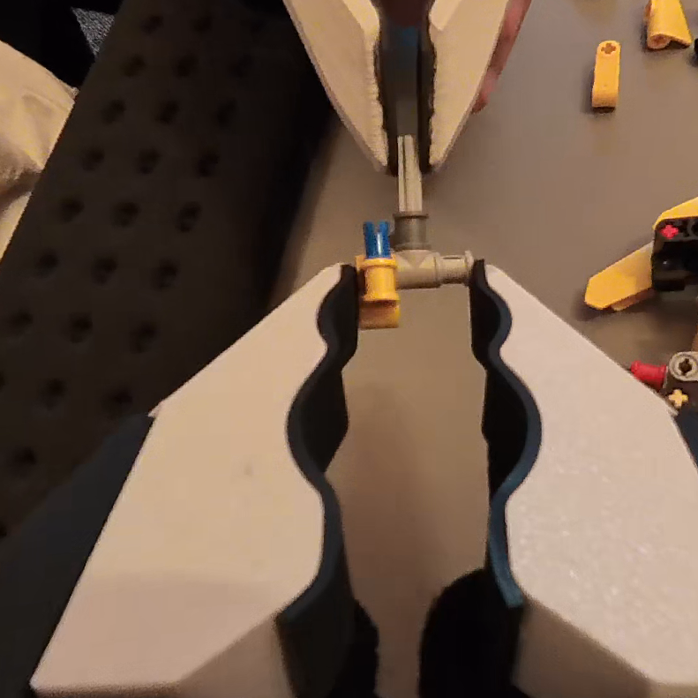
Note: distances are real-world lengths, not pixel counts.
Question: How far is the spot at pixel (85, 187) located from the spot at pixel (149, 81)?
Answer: 47 mm

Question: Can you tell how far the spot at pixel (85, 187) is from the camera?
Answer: 256 mm

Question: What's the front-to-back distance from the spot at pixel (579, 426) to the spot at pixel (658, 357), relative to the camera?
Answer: 100 mm

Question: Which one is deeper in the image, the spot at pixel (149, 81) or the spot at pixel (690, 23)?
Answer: the spot at pixel (149, 81)

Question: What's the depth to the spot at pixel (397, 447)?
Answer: 205 mm

